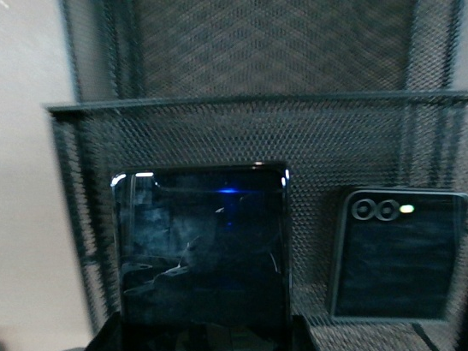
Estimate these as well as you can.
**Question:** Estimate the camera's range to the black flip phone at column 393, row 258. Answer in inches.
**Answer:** I'd estimate 7 inches.

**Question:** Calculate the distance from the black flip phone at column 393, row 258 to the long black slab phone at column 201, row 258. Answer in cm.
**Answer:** I'd say 12 centimetres.

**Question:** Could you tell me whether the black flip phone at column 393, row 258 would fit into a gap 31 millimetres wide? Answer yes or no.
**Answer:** no

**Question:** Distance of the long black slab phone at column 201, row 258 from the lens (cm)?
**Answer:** Roughly 14 centimetres from the viewpoint.

